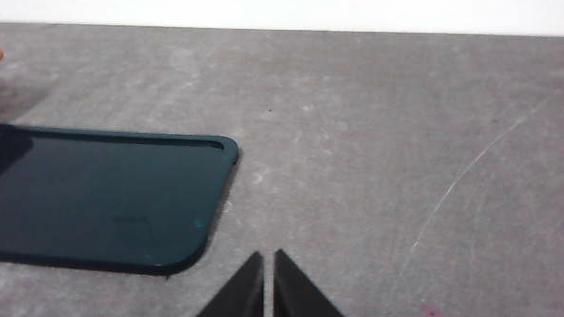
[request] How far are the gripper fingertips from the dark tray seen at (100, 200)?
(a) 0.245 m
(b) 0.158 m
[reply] a
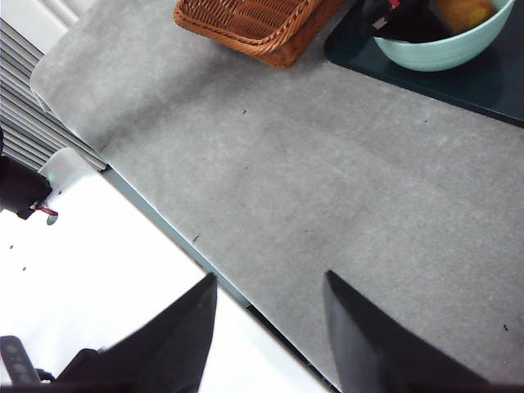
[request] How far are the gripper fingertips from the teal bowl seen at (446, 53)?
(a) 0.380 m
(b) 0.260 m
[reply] b
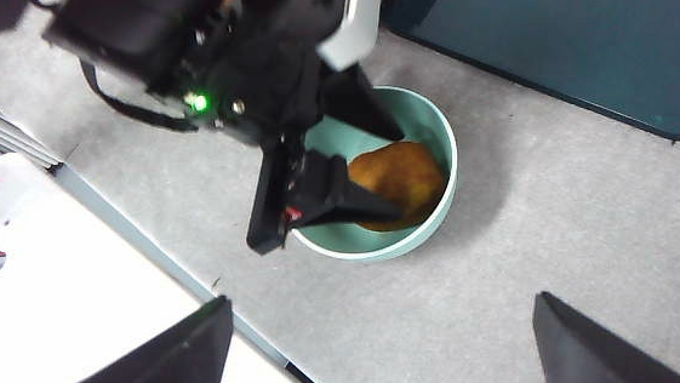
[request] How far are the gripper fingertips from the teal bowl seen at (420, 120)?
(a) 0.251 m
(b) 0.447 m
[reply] a
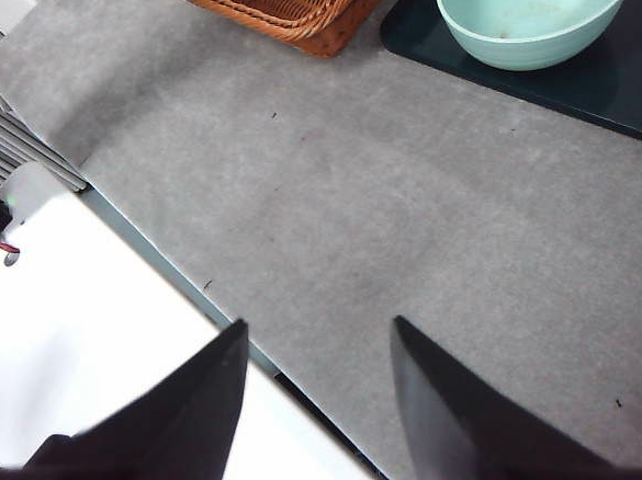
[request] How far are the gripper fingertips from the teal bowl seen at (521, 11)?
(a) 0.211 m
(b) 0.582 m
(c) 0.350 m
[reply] c
